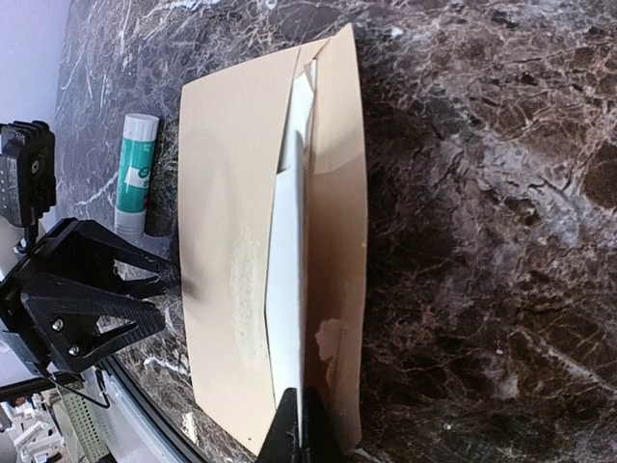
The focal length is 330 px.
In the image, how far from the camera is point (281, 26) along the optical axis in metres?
0.123

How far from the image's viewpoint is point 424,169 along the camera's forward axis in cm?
9.5

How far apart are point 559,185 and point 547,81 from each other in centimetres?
2.9

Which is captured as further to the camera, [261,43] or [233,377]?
[233,377]

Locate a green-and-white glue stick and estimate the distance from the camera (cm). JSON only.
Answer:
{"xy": [136, 174], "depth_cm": 19.9}

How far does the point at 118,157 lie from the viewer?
0.857 feet

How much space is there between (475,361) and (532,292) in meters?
0.029

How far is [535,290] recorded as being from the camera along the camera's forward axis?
2.99 inches

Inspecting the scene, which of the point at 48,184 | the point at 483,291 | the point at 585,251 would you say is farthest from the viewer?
the point at 48,184

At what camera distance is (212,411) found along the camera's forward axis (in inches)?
7.92

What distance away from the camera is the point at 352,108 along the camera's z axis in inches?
4.11

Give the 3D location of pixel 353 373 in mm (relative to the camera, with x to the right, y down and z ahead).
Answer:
(20, 53, 116)

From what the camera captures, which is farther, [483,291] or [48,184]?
[48,184]

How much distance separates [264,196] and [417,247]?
67 mm

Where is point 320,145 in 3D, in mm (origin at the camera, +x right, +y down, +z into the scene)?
(7, -31, 114)

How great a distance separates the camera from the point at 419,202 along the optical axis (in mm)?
97

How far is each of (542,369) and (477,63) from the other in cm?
9.3

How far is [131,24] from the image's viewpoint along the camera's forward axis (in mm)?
233
